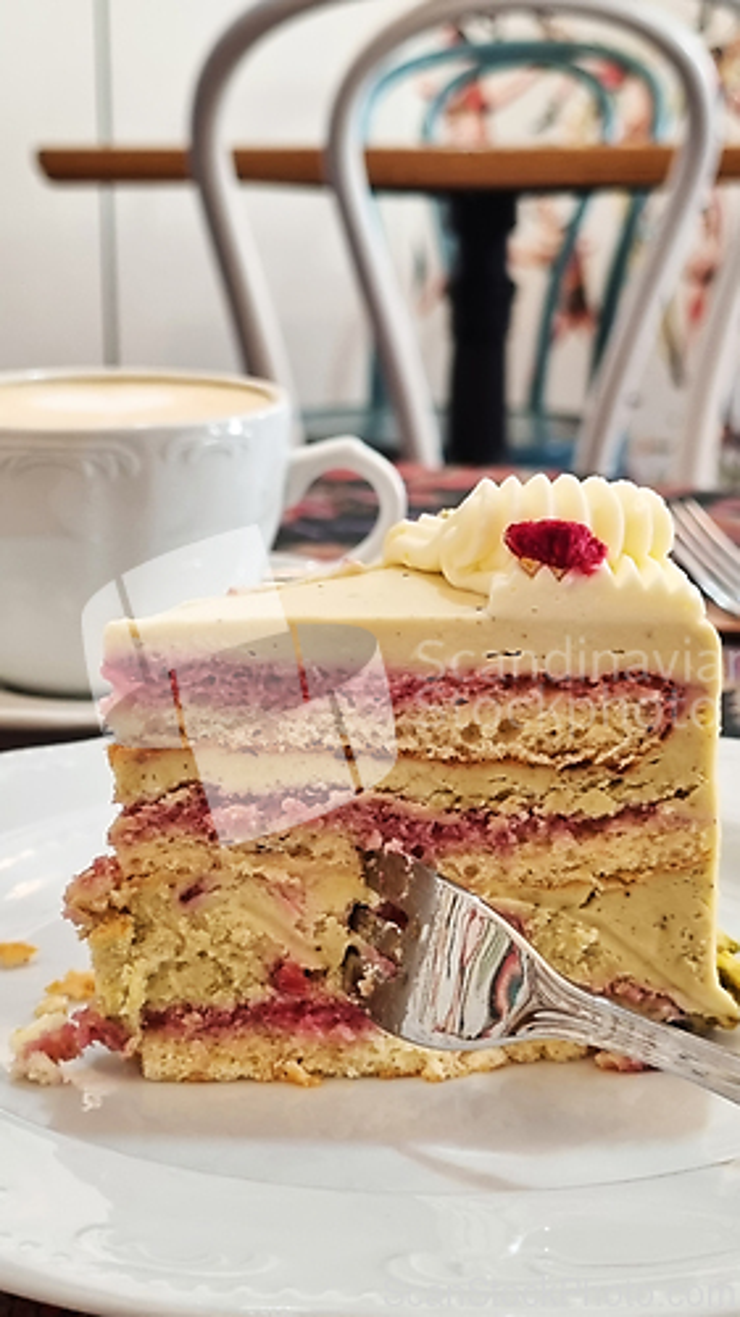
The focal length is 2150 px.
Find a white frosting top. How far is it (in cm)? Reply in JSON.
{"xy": [543, 591], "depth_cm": 41.1}
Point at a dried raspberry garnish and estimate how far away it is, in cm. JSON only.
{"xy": [556, 546], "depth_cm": 41.3}
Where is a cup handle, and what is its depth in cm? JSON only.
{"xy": [359, 464], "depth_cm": 55.0}
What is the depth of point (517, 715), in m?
0.418
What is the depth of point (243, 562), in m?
0.524
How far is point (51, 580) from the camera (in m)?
0.500
